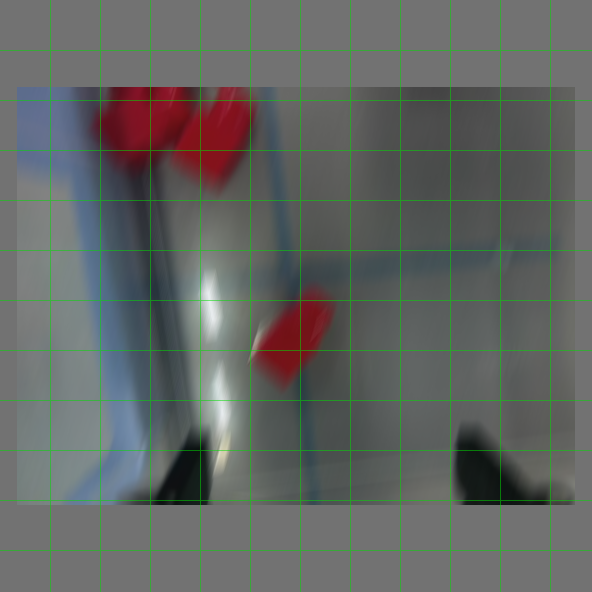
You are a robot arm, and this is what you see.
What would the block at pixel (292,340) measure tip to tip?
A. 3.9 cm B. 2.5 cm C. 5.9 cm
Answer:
C
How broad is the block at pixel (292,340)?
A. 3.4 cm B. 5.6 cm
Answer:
A
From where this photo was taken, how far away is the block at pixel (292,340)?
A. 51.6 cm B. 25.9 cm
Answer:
B
